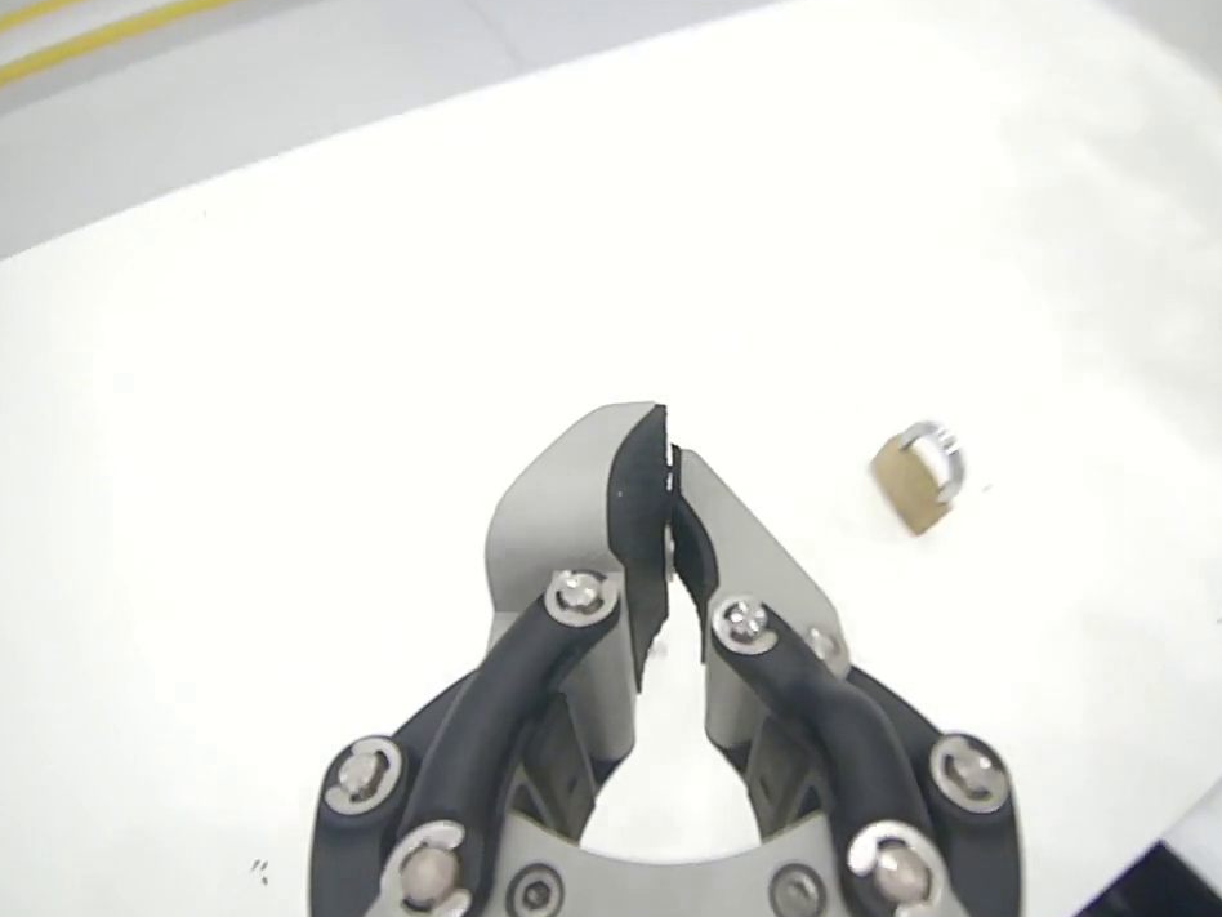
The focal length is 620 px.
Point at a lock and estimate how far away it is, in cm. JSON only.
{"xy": [918, 467], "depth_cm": 29.0}
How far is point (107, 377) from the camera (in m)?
0.325
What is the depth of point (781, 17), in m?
0.487
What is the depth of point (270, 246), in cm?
36.8
